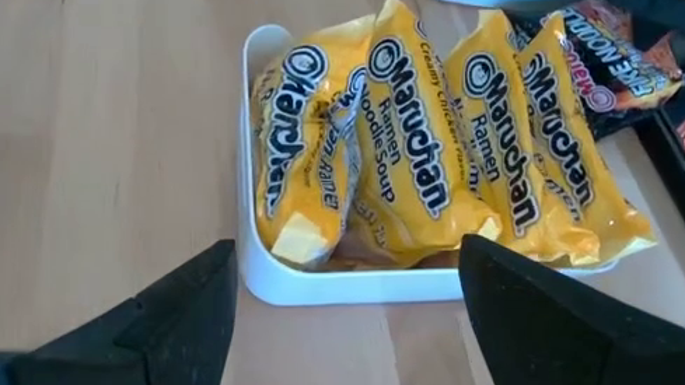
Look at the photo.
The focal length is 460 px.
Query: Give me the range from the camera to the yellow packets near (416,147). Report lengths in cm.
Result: 22
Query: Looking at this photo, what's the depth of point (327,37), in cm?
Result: 22
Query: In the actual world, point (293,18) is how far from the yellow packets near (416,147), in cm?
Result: 20
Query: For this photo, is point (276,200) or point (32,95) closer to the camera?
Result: point (276,200)
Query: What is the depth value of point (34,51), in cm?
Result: 27
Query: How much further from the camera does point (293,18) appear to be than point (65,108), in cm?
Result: 10
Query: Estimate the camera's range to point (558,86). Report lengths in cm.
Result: 24
